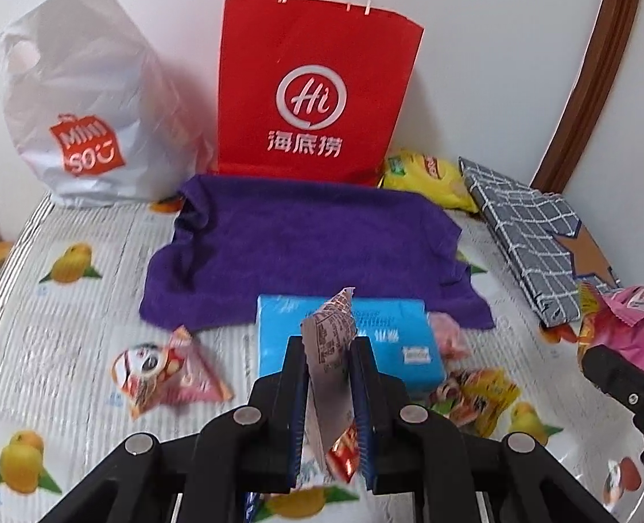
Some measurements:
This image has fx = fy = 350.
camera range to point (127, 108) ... 32.1 cm.
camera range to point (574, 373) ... 35.2 cm.
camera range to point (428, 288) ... 40.6 cm.
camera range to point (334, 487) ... 24.2 cm.
